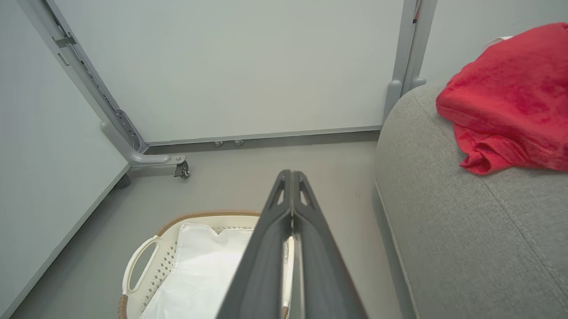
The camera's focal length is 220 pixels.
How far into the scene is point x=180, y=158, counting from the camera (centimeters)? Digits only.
83.4
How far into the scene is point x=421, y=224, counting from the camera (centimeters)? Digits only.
31.0
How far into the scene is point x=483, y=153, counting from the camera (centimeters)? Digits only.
23.6
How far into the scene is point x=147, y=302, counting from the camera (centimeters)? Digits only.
42.2
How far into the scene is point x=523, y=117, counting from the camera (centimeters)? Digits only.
22.2
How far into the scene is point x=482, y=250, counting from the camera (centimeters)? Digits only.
21.4
